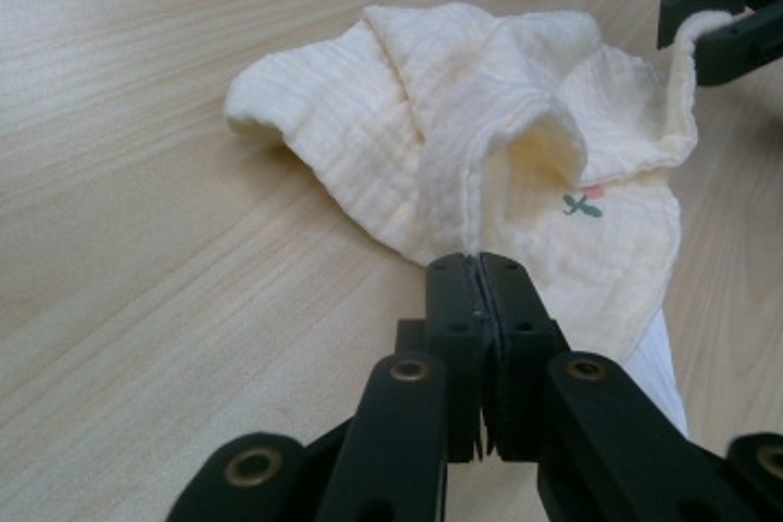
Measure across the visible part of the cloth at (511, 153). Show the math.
True span ~ 15.3 cm
Edge pixels: (228, 93), (666, 186)
Span in the image = sqrt((666 - 228)**2 + (186 - 93)**2) = 448 px
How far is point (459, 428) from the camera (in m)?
0.077
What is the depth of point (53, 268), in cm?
12.1
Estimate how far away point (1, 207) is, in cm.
12.5
